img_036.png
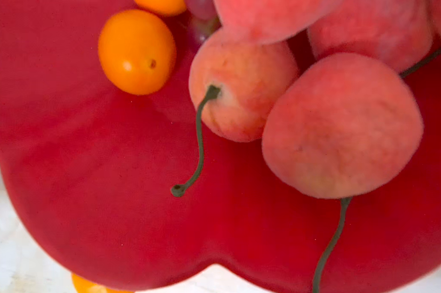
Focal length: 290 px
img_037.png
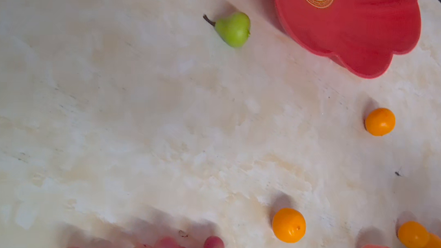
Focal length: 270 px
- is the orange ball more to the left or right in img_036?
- Left.
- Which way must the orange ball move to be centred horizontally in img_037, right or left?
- Left.
